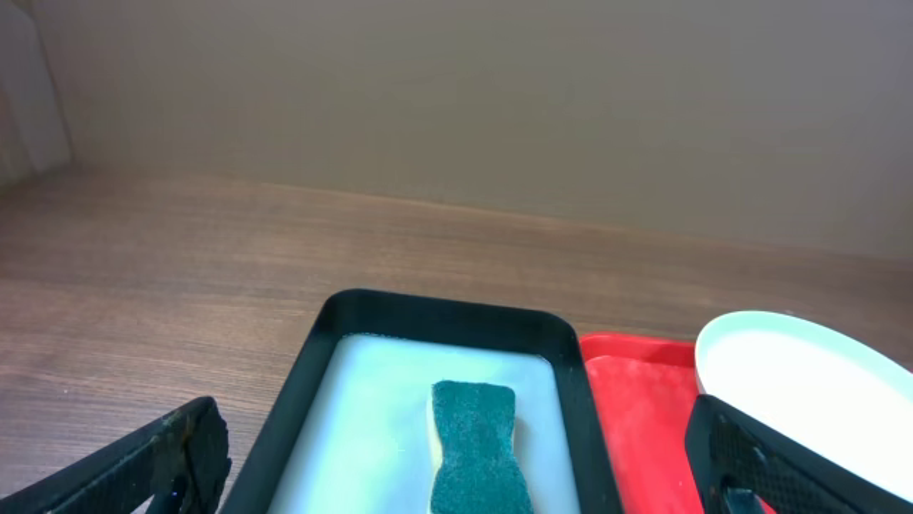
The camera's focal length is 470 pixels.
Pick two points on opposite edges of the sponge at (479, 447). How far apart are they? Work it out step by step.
Physical span: about 4.6 cm
Opposite edges: (431, 449), (512, 446)
Span in pixels = sqrt((512 - 431)^2 + (449 - 446)^2) = 81 px
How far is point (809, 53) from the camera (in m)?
0.508
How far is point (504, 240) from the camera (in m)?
0.550
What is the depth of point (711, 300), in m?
0.485
